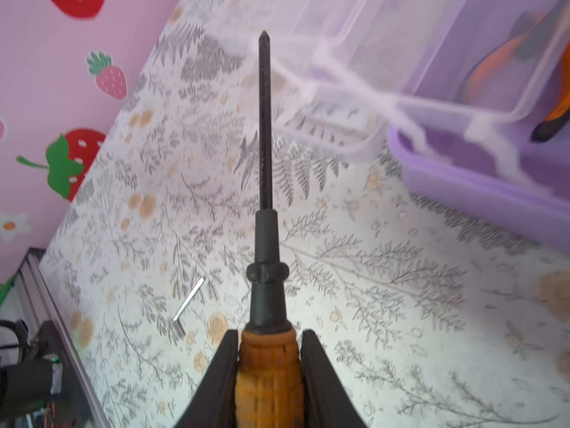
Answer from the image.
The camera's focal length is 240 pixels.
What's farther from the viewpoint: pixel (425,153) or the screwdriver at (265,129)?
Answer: pixel (425,153)
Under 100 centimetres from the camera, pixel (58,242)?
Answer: Yep
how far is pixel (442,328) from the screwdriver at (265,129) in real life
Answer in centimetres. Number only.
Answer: 18.6
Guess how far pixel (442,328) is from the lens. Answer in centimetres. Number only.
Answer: 18.5
